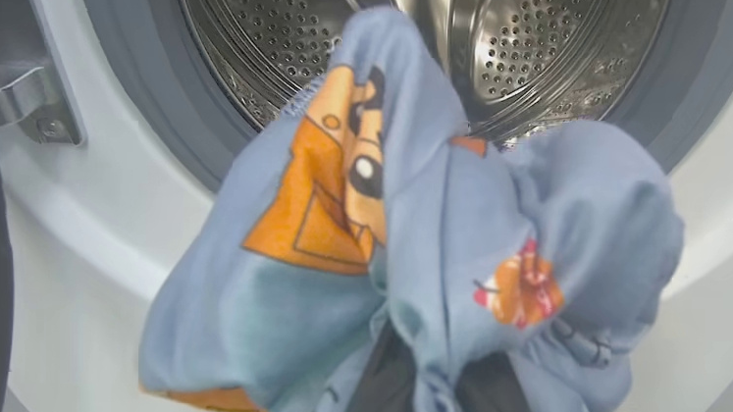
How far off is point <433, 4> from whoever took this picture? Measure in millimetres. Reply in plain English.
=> 536 mm, roughly.
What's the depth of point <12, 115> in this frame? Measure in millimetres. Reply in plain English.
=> It's about 230 mm away.
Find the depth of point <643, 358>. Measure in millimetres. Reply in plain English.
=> That's 355 mm.
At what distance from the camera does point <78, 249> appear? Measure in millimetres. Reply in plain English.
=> About 291 mm from the camera.
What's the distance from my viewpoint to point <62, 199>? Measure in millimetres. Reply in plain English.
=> Point <62, 199> sits about 286 mm away.
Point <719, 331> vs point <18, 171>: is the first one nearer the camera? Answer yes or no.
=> no
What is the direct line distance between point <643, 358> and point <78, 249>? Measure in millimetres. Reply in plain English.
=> My estimate is 396 mm.
